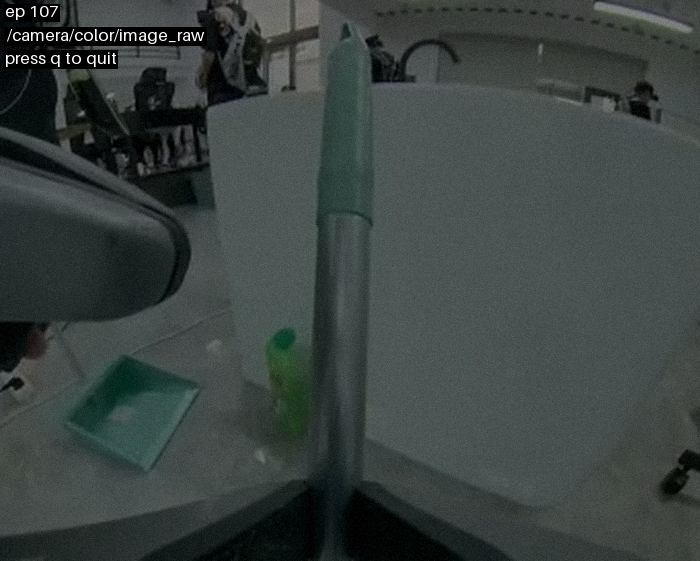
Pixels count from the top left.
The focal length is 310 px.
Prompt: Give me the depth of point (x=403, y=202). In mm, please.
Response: About 357 mm.

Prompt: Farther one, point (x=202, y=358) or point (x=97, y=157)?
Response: Point (x=97, y=157).

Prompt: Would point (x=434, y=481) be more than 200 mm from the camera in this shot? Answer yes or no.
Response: Yes.

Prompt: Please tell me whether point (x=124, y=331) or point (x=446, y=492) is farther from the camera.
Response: Point (x=124, y=331).

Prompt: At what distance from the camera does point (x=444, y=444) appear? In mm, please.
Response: About 435 mm.

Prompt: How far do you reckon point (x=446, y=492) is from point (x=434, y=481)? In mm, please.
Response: About 28 mm.

